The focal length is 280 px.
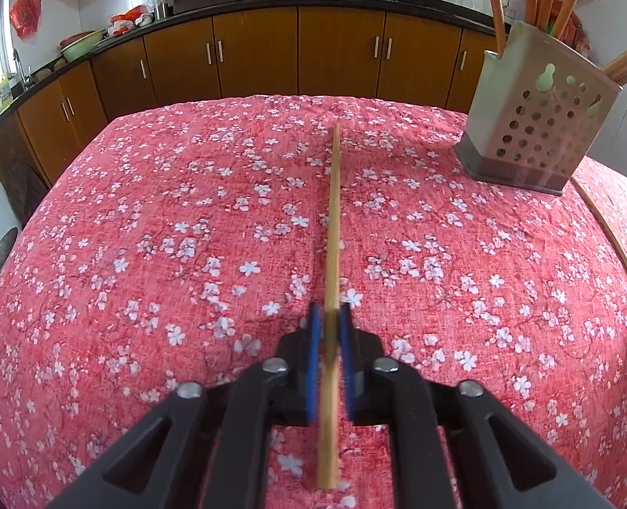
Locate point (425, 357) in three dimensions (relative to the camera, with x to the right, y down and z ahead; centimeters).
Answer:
(5.2, 4.9, 11.7)

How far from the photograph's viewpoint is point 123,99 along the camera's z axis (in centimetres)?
105.9

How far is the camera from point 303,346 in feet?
0.296

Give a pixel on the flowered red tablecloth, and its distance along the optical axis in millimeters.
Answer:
(151,222), 169 millimeters

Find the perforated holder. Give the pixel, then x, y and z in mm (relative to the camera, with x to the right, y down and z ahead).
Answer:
(537, 132), at (180, -98, 152)

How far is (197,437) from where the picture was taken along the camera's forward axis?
55mm

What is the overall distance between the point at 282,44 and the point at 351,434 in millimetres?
1316

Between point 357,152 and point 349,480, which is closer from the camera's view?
point 349,480

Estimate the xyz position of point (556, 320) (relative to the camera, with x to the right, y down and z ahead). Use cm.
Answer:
(15.1, 4.4, 12.0)

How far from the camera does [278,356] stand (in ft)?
0.281

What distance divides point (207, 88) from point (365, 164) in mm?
1282

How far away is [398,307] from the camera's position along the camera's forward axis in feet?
0.438

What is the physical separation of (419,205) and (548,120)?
0.457ft

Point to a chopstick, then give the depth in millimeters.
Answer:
(333, 222), 162 millimeters

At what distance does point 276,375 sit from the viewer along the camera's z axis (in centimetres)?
7.5

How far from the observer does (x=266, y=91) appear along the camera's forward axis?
1136 mm

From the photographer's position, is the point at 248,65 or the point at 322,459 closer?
the point at 322,459

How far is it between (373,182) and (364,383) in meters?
0.153

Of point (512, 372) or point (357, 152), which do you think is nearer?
point (512, 372)

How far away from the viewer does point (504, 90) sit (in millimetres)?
137
